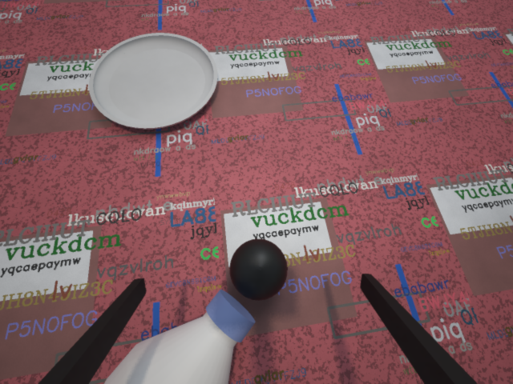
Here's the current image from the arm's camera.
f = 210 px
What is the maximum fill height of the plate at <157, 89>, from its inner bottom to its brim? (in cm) 0.8
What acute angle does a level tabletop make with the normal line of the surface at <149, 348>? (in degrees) 23
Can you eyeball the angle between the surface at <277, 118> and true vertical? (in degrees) 90
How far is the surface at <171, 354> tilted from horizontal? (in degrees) 45
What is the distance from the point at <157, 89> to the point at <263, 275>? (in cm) 22.3
